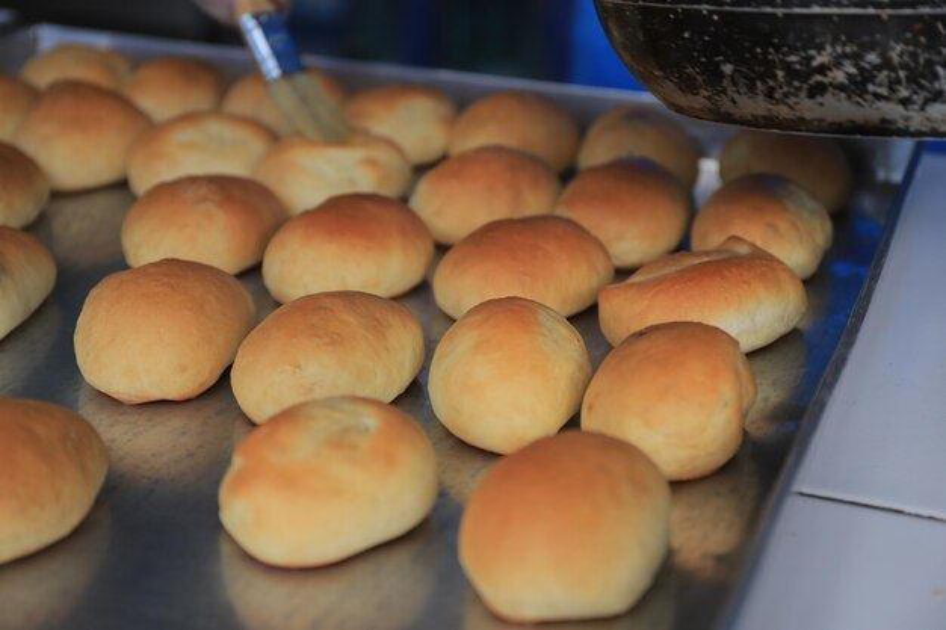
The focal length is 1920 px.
What is the distance between the glazed top of bread roll at x=519, y=127 and the round dinner roll at x=328, y=482, measured point to point (meters)? Just the number. 0.401
I need the actual distance from the spot at pixel x=597, y=221 to the spot at pixel x=892, y=47, not the on-screen one. Use meters. Just the number. 0.248
Given 2 meters, is the glazed top of bread roll at x=519, y=127 nearer the camera than that? Return a boolean. True
How far is the round dinner roll at x=328, y=482 from where the picture was taken (meters)? Just the number. 0.713
What depth does the camera see the spot at pixel x=218, y=147 at (meters)? Just the number. 1.050
Checking: how far is the spot at pixel x=597, y=221 from my camera right now (meters)? Just the number. 0.949
